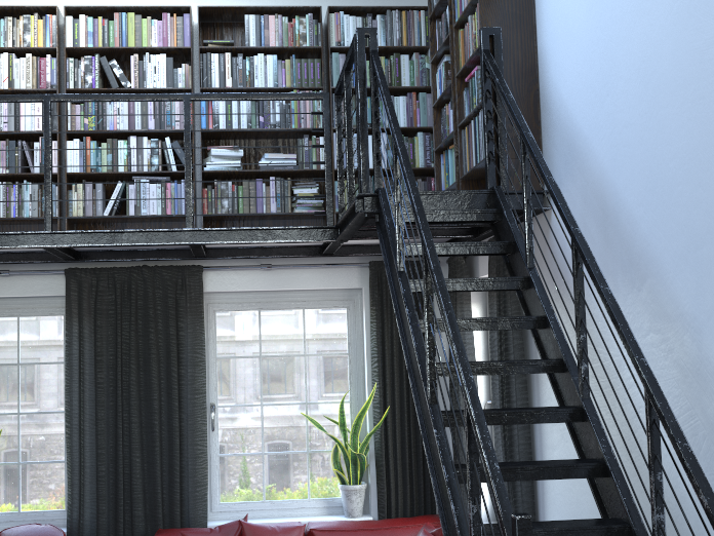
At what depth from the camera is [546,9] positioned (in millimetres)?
4520

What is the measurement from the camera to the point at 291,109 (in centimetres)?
624

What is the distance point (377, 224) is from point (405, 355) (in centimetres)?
91

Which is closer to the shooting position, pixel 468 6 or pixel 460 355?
pixel 460 355

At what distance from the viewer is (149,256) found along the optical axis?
246 inches

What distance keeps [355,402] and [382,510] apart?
0.78 meters

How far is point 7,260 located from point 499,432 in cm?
349

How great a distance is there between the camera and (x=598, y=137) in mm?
3905

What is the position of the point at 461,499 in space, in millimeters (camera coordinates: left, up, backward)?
(-327, -730, -2877)

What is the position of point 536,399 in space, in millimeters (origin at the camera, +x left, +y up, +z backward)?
(-936, -691, -4802)

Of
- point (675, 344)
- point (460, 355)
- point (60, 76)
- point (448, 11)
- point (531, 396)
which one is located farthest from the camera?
point (60, 76)

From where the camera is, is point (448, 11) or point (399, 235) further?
point (448, 11)

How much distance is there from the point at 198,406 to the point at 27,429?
48.5 inches

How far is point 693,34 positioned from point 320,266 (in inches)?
143

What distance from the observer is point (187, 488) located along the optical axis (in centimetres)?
612

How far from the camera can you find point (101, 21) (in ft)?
20.2

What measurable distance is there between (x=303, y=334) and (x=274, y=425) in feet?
2.23

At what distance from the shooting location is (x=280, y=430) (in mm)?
6444

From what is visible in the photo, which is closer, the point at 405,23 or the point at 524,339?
the point at 524,339

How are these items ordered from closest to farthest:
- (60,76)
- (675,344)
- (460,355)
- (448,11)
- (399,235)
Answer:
(460,355) < (675,344) < (399,235) < (448,11) < (60,76)

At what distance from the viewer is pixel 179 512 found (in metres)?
6.04

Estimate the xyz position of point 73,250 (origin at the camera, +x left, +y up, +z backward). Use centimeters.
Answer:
(192, 12, -606)

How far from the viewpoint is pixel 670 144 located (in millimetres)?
3270
